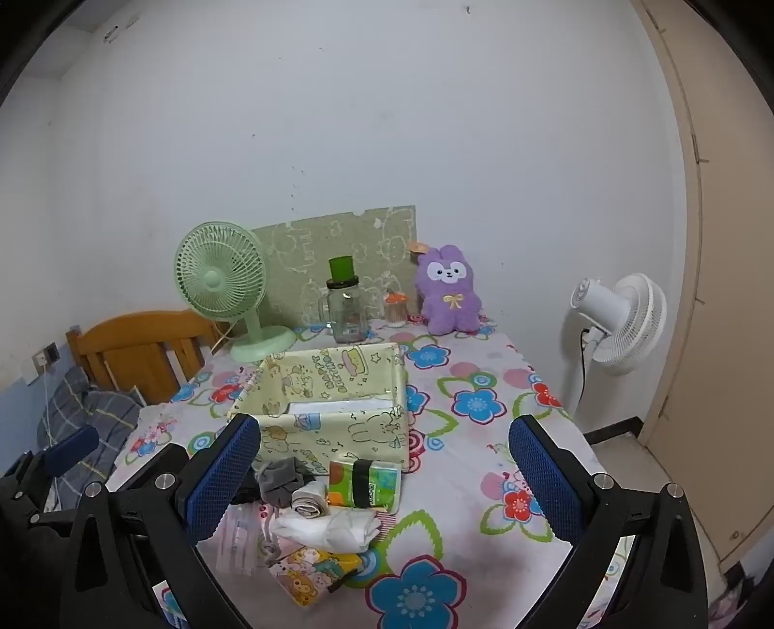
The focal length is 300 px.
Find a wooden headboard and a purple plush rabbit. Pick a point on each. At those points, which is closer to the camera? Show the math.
Wooden headboard: pixel (130, 341), depth: about 77.4 cm
Purple plush rabbit: pixel (444, 276), depth: about 65.1 cm
Depths: 65.1 < 77.4
Answer: purple plush rabbit
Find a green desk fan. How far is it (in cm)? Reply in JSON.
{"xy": [218, 258], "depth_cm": 49.9}
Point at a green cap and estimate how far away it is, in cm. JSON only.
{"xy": [342, 269], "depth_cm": 61.5}
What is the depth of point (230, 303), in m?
0.545
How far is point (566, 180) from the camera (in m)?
0.643
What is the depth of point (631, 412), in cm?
99.2
